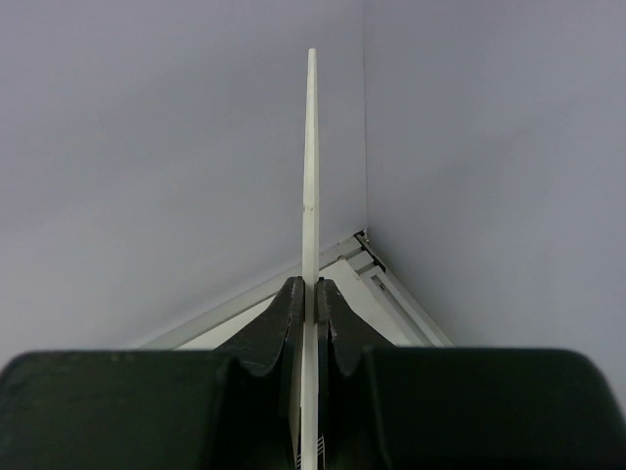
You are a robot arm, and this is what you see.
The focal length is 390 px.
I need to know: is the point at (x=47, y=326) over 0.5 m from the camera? No
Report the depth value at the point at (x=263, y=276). 0.509 m
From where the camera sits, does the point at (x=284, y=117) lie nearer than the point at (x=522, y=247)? No
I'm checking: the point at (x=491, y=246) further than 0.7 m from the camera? No
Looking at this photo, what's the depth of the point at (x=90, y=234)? 0.343 m
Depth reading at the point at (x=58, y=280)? 0.357 m
